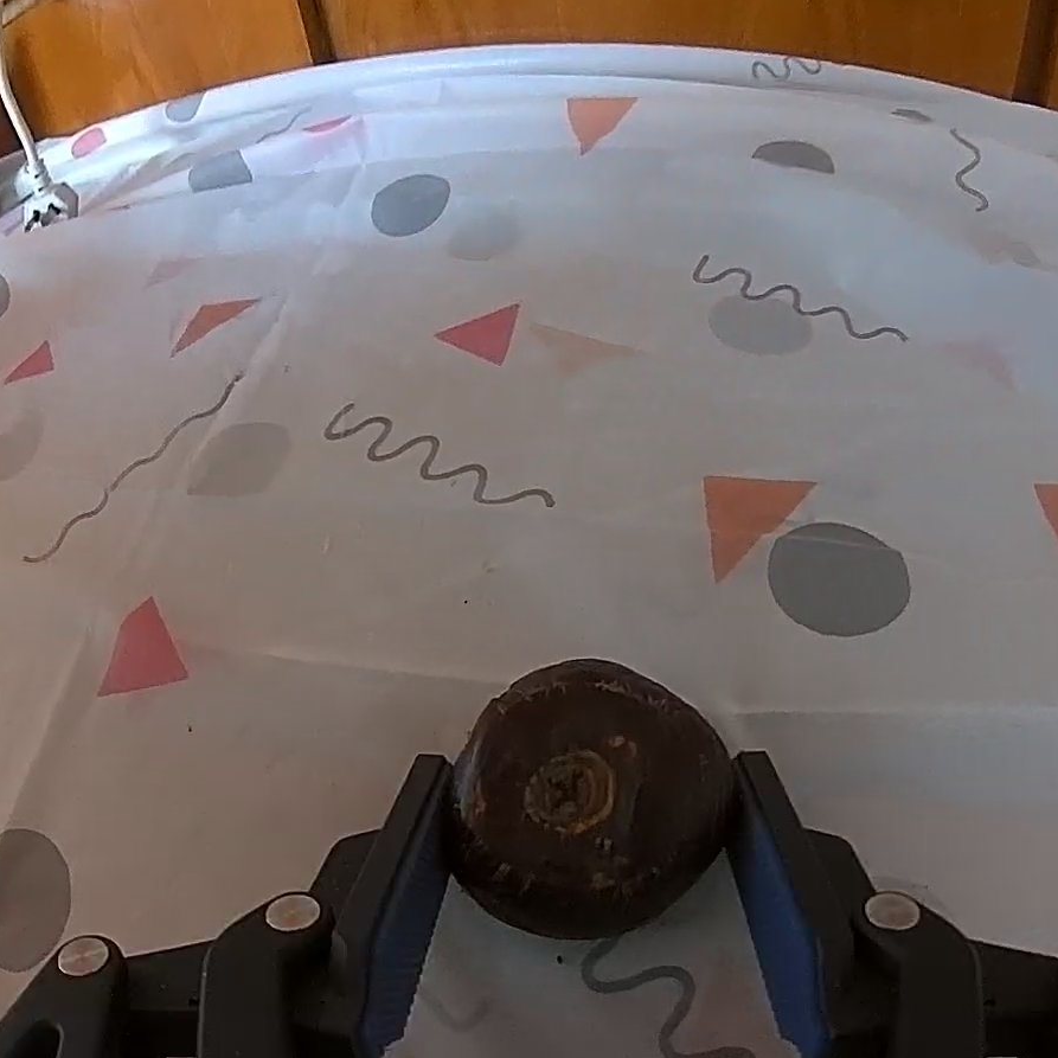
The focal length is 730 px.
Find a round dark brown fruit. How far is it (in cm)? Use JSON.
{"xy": [594, 792], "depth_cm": 10.0}
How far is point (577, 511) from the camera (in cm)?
15.7
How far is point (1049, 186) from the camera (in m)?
0.19
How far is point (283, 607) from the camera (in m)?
0.15
